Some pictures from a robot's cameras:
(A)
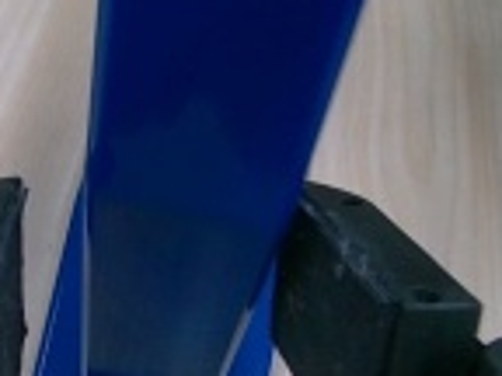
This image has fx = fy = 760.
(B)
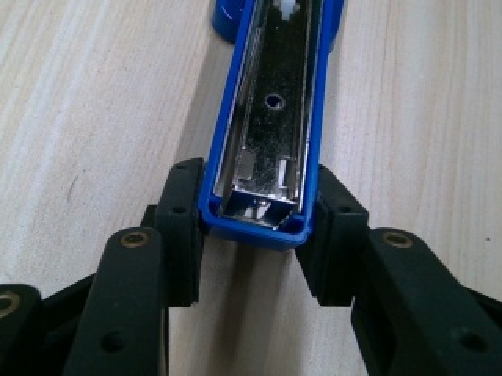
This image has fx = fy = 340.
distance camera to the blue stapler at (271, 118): 8.3 cm.
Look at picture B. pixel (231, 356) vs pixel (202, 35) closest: Pixel (231, 356).
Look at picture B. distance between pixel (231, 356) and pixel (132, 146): 7.6 cm.
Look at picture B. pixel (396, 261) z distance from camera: 6.7 cm.
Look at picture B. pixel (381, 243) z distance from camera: 7.2 cm.
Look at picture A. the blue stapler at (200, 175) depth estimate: 8.4 cm.
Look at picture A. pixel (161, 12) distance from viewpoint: 7.0 cm.
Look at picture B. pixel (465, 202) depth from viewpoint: 13.0 cm.
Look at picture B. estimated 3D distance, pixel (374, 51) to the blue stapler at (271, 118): 8.7 cm.
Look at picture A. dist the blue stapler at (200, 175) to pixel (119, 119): 1.1 cm.
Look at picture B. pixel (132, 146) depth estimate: 11.6 cm.
